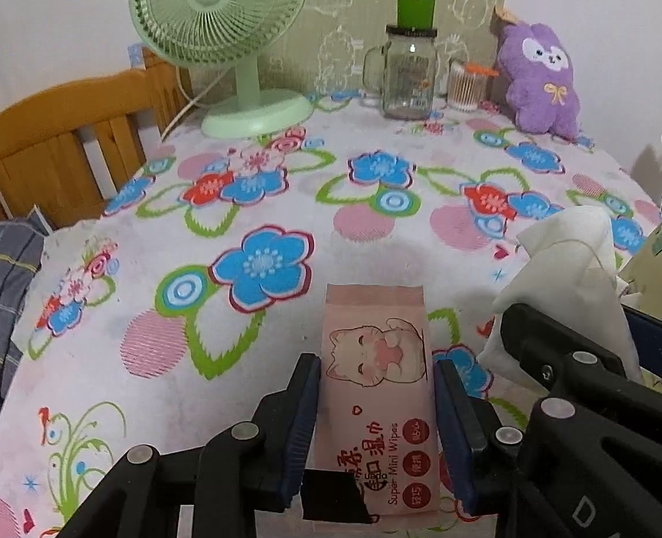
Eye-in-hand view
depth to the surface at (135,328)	23.8 centimeters
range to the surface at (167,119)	57.2 centimeters
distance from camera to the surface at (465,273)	26.0 centimeters
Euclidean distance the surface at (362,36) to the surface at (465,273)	47.3 centimeters
